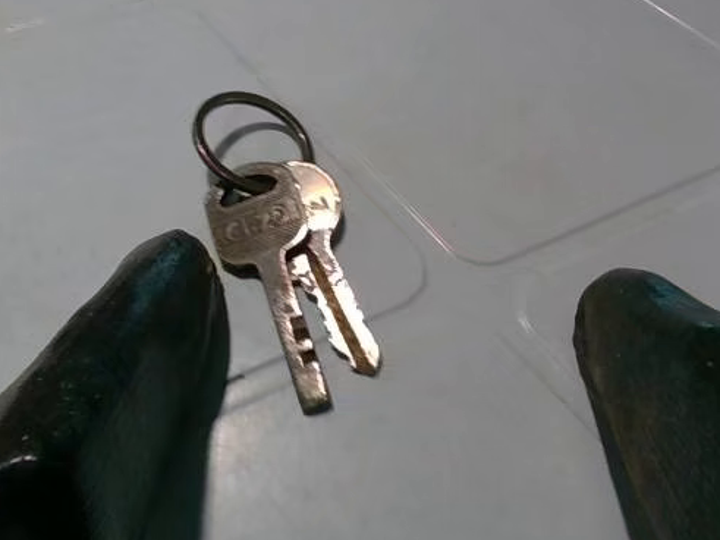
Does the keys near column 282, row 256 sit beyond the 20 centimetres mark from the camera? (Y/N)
N
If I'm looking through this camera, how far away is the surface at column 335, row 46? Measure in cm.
14.6
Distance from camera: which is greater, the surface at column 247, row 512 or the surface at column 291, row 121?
surface at column 291, row 121
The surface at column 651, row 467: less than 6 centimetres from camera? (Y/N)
N
